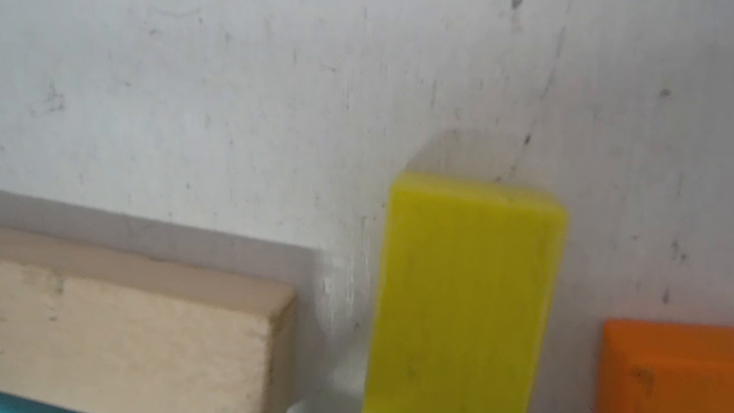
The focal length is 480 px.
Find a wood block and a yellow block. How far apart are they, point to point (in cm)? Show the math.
Wood block: pixel (80, 325), depth ~ 9.6 cm
Yellow block: pixel (460, 340), depth ~ 8.2 cm
Offset across the image ~ 7.2 cm
Depth offset = 9.6 - 8.2 = 1.4 cm
Distance = sqrt(offset across the image**2 + depth offset**2) = sqrt(7.2**2 + 1.4**2) = 7.3 cm
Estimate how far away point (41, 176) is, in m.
0.103
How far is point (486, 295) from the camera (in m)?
0.081
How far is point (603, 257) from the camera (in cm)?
8.6
